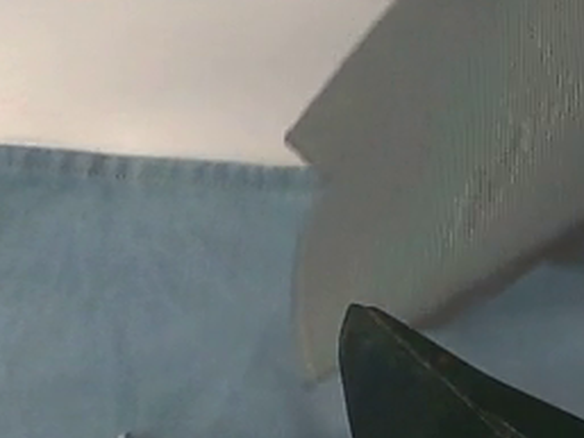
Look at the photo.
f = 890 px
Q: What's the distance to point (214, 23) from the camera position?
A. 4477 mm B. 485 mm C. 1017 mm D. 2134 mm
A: B
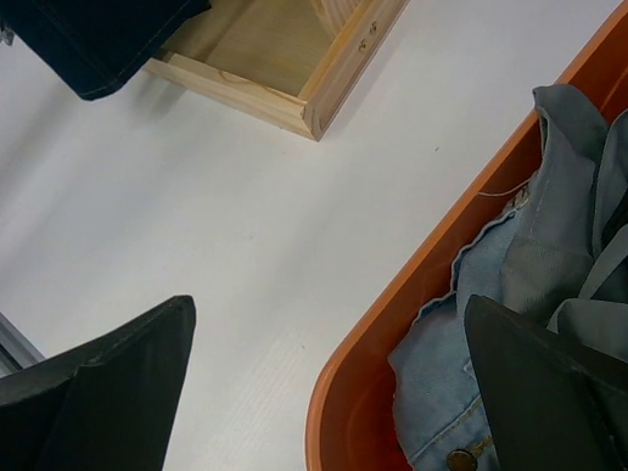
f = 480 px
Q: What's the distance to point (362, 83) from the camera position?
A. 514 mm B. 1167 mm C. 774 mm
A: A
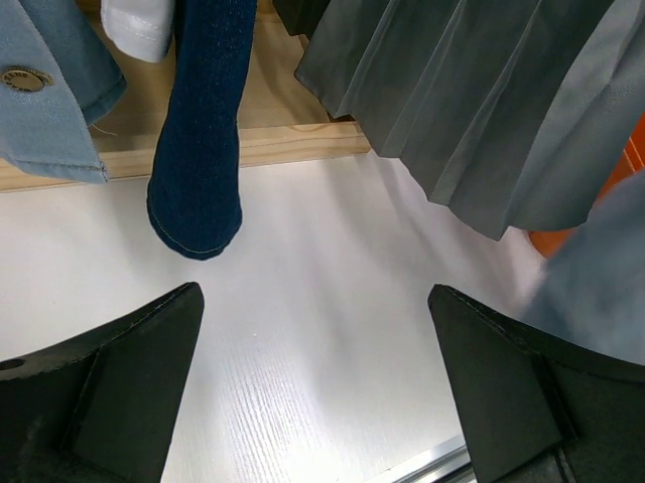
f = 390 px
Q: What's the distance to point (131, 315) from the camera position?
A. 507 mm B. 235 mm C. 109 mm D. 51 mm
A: C
